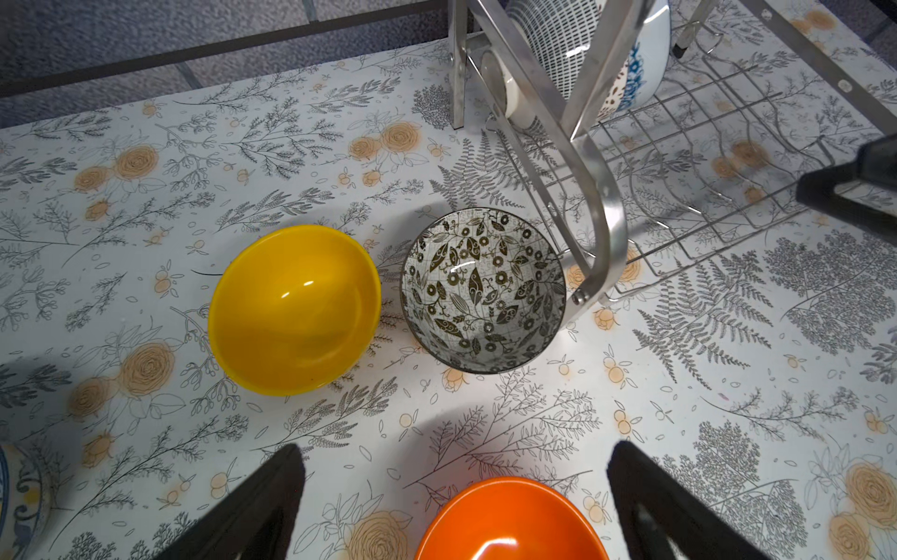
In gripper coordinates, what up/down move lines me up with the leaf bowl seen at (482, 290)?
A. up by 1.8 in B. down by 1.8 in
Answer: B.
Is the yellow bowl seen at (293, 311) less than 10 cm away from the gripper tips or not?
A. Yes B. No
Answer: B.
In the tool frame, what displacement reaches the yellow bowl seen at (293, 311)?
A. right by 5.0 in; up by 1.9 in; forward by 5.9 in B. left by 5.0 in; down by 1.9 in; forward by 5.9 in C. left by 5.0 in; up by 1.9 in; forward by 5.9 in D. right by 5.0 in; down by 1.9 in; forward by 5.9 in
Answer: B.
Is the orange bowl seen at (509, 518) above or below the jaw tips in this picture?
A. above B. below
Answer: B.
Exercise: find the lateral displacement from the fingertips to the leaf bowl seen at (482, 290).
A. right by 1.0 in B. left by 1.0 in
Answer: A.
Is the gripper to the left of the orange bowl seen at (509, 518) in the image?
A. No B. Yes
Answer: B.
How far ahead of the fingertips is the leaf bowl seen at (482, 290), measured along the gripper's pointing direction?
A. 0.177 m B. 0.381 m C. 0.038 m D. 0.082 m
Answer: A.
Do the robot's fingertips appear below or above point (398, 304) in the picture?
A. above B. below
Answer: B.
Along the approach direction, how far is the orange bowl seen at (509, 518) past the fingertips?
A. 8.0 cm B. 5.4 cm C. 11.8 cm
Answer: B.
